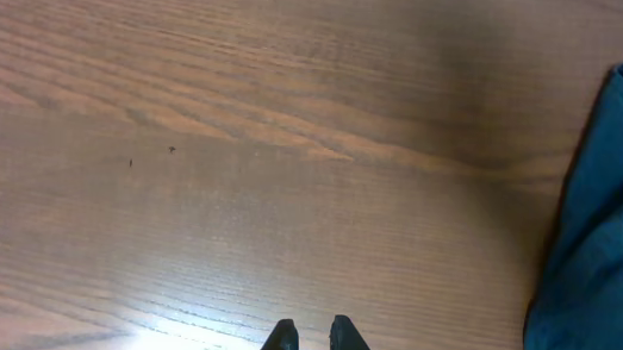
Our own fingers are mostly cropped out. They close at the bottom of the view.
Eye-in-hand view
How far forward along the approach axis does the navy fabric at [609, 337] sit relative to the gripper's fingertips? 17.7 centimeters forward.
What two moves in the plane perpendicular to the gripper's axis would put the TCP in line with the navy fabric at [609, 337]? It's 25.0 centimeters to the right and 16.3 centimeters down.
